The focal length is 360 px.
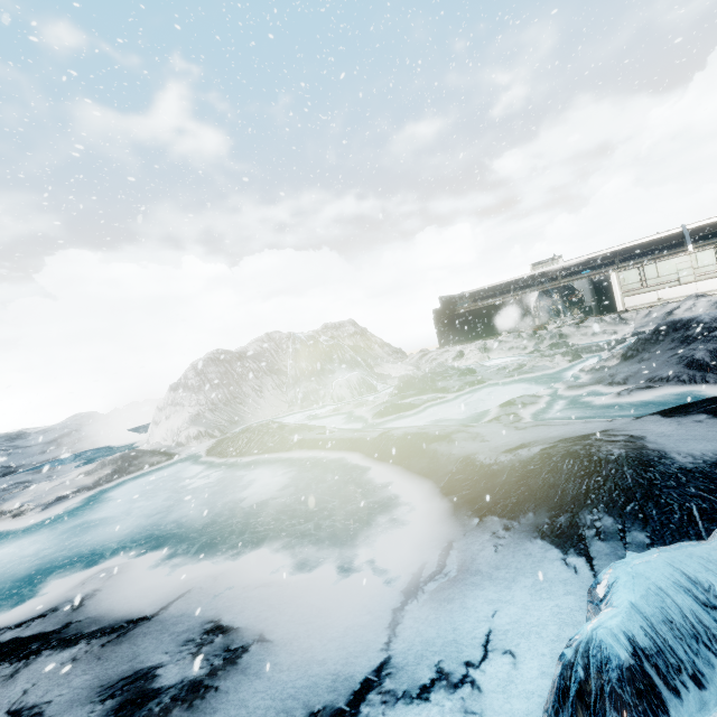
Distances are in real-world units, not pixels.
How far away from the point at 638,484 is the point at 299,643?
14.8 feet

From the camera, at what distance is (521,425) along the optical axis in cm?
865

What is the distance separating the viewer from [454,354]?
26797mm

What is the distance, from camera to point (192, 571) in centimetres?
623

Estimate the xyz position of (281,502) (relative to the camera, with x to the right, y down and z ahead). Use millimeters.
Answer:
(-1898, 3561, 8867)

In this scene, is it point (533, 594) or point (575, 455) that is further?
point (575, 455)

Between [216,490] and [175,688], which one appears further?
[216,490]

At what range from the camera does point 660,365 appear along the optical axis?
1071 centimetres

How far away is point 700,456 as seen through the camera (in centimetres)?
480

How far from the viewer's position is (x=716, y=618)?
2.41 metres

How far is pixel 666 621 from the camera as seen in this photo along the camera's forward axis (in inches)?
96.4

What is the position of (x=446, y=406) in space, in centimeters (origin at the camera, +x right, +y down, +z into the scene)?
(362, 196, 1477)

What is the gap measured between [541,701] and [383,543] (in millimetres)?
3230

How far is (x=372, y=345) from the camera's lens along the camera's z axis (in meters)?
32.2

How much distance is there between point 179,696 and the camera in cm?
344

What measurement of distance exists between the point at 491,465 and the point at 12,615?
8.73 metres

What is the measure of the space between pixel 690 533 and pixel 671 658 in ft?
7.03

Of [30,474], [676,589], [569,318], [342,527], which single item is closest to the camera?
[676,589]

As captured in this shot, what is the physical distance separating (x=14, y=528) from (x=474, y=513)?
569 inches

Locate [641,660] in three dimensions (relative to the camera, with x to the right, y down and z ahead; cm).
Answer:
(183, 195, 232)

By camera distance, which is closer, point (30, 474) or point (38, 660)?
point (38, 660)

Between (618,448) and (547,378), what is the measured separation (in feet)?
34.4

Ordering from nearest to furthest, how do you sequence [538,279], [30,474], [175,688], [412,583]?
[175,688], [412,583], [30,474], [538,279]
